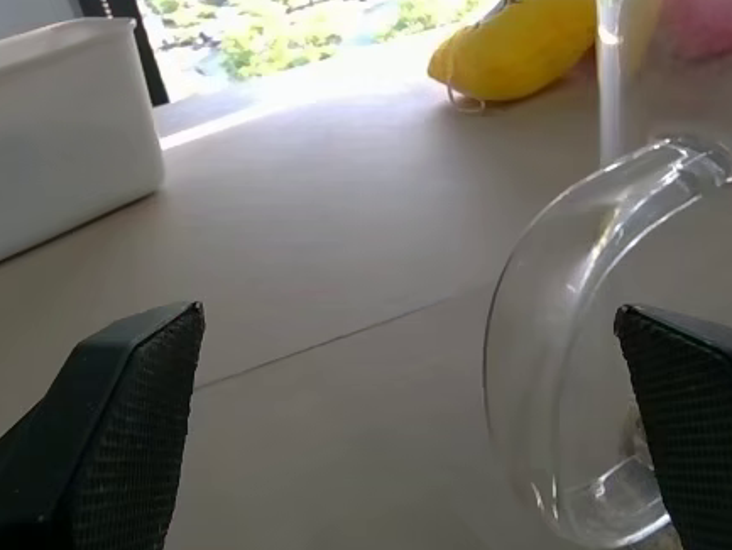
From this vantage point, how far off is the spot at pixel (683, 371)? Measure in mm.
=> Maybe 84 millimetres.
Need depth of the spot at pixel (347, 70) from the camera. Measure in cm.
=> 51.9 centimetres or so.
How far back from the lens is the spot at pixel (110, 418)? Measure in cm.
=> Close to 6.5 centimetres.
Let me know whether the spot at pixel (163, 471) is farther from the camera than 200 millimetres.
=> No.
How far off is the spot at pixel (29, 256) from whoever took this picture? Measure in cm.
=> Roughly 31.7 centimetres.
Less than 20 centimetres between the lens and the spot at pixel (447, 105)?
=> No.
